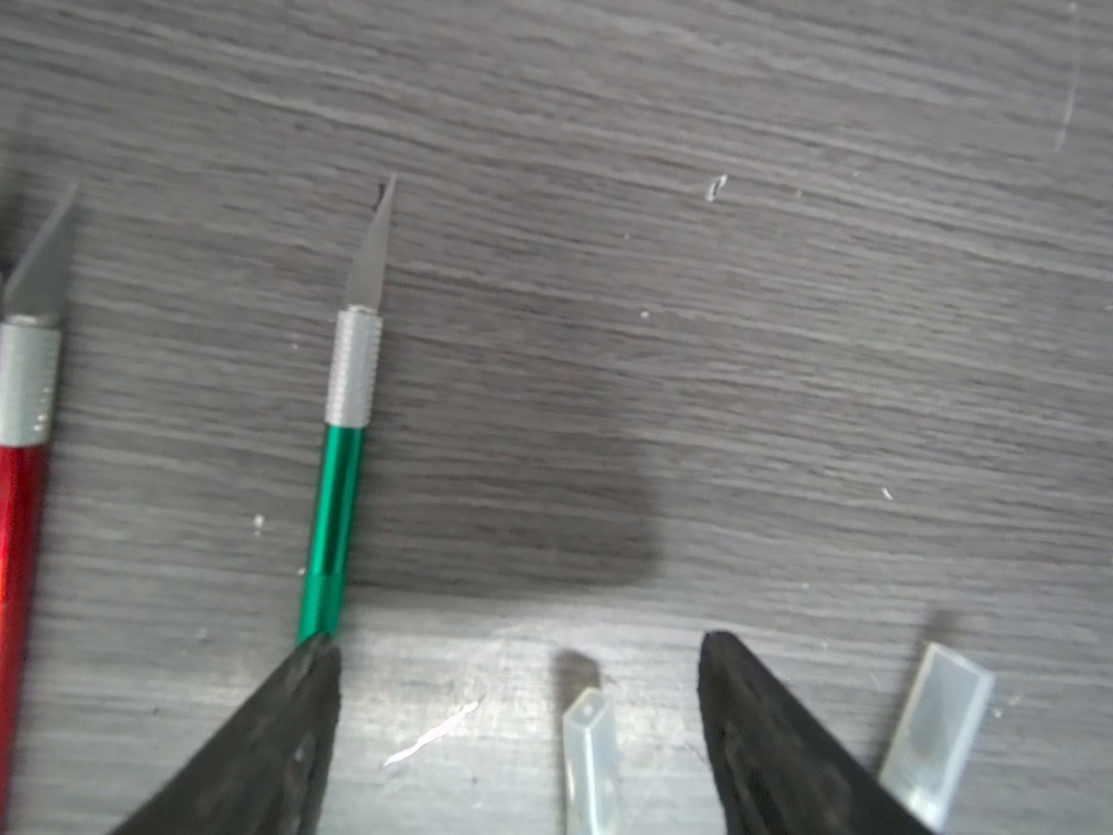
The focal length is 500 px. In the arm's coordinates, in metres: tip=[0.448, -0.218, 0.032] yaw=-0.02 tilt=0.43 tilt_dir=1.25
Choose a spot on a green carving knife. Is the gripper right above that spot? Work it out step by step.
Green carving knife: at (333, 524)
Spot straight below the gripper: (503, 635)
Error right in the image ≈ -0.032 m
Error up in the image ≈ 0.024 m
Image right, in the arm's axes = (cos(yaw), sin(yaw)) = (cos(-0.02), sin(-0.02)) = (1.000, -0.020)
Image up, in the arm's axes = (-sin(yaw), cos(yaw)) = (0.020, 1.000)
Move = error right · image right + error up · image up = -0.032 · (1.000, -0.020) + 0.024 · (0.020, 1.000) = (-0.032, 0.025) m
Target = tip + move = (0.448, -0.218) + (-0.032, 0.025) = (0.416, -0.193) m
Distance to move = √((-0.032)² + 0.025²) = 0.041 m
Lined up (within 0.02 m)? 0.041 ≥ 0.02, so no
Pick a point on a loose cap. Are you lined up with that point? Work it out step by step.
Loose cap: at (591, 751)
Spot straight below the gripper: (503, 635)
Error right in the image ≈ 0.017 m
Error up in the image ≈ -0.021 m
Image right, in the arm's axes = (cos(yaw), sin(yaw)) = (cos(-0.02), sin(-0.02)) = (1.000, -0.020)
Image up, in the arm's axes = (-sin(yaw), cos(yaw)) = (0.020, 1.000)
Move = error right · image right + error up · image up = 0.017 · (1.000, -0.020) + (-0.021) · (0.020, 1.000) = (0.017, -0.021) m
Target = tip + move = (0.448, -0.218) + (0.017, -0.021) = (0.465, -0.239) m
Distance to move = √(0.017² + (-0.021)²) = 0.027 m
Lined up (within 0.02 m)? 0.027 ≥ 0.02, so no
